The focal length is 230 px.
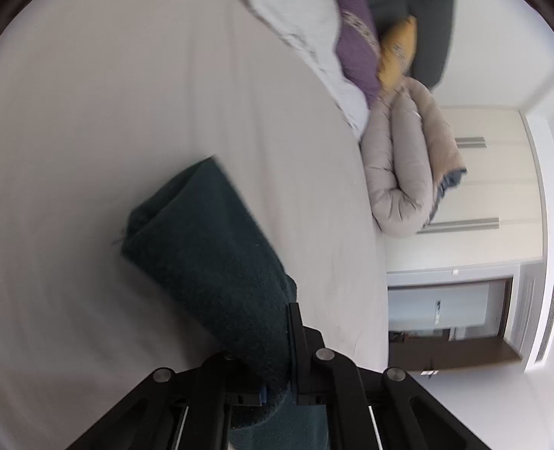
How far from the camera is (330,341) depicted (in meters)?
0.290

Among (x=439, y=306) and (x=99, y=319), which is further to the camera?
(x=439, y=306)

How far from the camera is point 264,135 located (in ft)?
0.696

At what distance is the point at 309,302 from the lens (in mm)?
247

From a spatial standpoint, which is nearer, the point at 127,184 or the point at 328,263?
the point at 127,184

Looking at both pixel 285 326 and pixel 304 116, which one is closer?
pixel 285 326

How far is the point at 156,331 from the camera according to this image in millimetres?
92

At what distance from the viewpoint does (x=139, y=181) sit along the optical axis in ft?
0.318

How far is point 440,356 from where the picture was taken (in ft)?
6.340

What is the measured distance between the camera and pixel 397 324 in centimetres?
358.0

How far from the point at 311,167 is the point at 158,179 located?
9.46 inches

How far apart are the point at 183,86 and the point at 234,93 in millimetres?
60

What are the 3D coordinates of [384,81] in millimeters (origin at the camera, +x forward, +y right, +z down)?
(728, 417, -580)

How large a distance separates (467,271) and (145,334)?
3228 mm

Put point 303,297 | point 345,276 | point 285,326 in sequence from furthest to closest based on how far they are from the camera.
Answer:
point 345,276, point 303,297, point 285,326

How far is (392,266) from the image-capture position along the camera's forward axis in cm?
248.5

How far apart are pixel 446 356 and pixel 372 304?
8.000 feet

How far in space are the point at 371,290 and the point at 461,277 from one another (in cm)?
268.2

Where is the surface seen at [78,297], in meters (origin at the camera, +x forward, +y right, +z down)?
(0.064, -0.077, 0.025)

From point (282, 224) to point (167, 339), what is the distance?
14.7 cm

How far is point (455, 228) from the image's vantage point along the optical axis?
211.8cm

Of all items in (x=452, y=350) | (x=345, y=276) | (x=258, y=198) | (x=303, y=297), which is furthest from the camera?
(x=452, y=350)

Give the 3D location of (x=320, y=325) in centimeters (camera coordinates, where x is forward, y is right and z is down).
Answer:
(26.7, 5.5, 12.3)
